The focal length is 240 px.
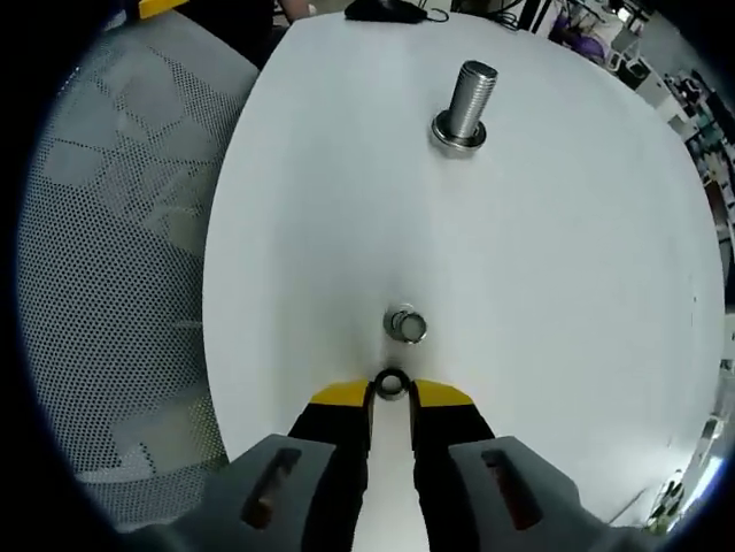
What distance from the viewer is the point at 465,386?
11.9cm

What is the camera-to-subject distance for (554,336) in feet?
0.401

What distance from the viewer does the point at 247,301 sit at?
0.129 m

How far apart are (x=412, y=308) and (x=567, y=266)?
0.364 ft

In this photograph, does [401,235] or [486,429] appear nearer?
[486,429]

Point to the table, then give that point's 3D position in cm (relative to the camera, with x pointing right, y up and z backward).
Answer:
(574, 288), at (12.9, -0.8, -12.6)

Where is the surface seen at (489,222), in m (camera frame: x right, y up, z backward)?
(0.064, 0.032, -0.134)

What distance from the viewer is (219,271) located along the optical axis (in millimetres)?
132

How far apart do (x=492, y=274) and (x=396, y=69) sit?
0.194 m

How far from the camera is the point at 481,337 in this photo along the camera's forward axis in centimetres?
12.4

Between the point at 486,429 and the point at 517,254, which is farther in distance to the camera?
the point at 517,254

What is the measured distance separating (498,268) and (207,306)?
186mm

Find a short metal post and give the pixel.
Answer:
(404,326)

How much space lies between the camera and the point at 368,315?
0.127m

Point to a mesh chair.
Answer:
(126, 230)

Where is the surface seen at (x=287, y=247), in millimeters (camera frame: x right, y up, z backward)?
(-57, 16, -133)

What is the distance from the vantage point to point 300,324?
126 millimetres

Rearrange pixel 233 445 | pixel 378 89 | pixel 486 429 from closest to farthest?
1. pixel 486 429
2. pixel 233 445
3. pixel 378 89

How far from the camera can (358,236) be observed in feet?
0.438

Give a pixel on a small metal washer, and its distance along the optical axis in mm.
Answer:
(392,383), 120 mm

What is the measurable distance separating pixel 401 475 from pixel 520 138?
0.252 metres
